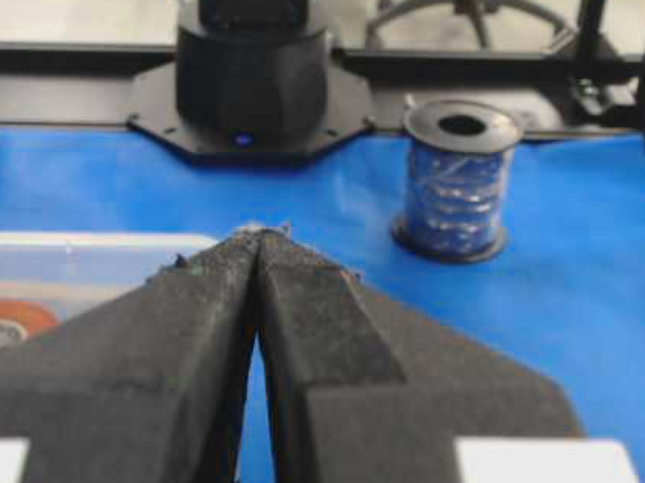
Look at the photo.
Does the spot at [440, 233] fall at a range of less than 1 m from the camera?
yes
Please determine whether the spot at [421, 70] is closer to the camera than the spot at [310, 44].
no
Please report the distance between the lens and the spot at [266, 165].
0.719 m
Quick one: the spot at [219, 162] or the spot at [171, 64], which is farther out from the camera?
the spot at [171, 64]
